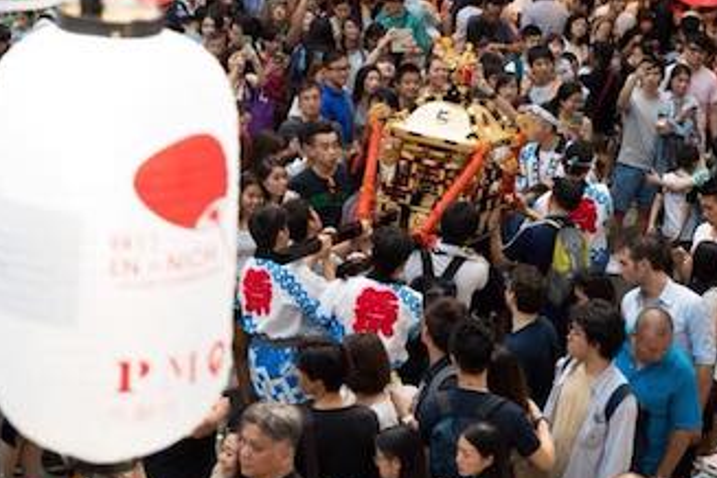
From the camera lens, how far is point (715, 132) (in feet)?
41.6

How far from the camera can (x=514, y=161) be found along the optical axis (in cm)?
964

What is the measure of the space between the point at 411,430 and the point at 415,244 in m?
2.65

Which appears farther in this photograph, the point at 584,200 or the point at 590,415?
the point at 584,200

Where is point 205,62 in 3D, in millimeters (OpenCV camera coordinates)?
(-333, -383, 3547)

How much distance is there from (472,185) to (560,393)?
2739mm

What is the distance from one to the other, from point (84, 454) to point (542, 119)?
7.45 m

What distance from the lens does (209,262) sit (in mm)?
3441

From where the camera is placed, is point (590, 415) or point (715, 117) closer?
point (590, 415)

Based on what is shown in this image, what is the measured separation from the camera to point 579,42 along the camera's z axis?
1540 centimetres

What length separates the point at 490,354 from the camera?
6.37 m

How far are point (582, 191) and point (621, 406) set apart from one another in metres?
2.52

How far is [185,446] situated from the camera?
676cm

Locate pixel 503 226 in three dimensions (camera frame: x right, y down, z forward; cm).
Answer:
(85, -7, 954)

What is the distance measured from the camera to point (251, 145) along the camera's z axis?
979 centimetres

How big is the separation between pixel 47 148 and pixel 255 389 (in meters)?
4.62

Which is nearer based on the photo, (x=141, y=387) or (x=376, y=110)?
(x=141, y=387)

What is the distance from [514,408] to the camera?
629 centimetres

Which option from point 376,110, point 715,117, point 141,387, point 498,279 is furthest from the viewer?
point 715,117

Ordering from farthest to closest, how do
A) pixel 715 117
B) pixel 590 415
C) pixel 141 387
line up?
pixel 715 117
pixel 590 415
pixel 141 387

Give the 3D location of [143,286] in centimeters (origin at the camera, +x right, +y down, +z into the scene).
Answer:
(-44, 10, 332)

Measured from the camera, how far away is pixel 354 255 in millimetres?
8632

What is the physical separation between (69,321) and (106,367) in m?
0.12
